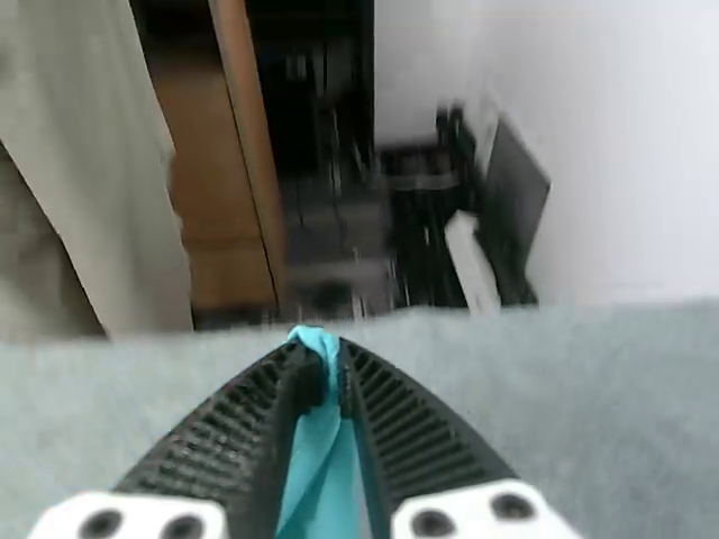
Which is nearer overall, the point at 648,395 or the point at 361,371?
the point at 361,371

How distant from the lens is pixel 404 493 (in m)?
0.082

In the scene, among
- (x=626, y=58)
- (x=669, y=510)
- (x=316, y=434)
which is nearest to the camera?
(x=316, y=434)

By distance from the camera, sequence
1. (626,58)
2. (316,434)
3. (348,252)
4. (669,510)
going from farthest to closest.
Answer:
(348,252)
(626,58)
(669,510)
(316,434)

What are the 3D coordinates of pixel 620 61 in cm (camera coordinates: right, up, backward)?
(33.8, 25.4, -64.6)

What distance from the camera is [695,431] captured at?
0.953ft

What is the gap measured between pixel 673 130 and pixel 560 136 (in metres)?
0.276

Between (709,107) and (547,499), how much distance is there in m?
0.443

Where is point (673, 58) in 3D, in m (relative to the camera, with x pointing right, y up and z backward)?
(0.346, 0.220, -0.552)

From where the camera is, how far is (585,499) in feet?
0.901

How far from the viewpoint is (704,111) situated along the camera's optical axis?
514 millimetres

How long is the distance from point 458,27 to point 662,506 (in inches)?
46.87

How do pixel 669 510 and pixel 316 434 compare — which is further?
pixel 669 510

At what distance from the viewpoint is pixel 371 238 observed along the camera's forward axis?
4.763 ft

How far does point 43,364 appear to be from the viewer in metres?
0.367

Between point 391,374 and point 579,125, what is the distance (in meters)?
0.772

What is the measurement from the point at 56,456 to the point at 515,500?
33.3cm

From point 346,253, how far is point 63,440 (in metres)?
1.123

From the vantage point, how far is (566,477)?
28.2 cm

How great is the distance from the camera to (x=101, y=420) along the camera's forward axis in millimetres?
334

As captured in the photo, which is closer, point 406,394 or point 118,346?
point 406,394

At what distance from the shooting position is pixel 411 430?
0.314 feet

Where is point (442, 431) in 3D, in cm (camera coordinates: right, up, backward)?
(1.6, -3.1, -9.5)
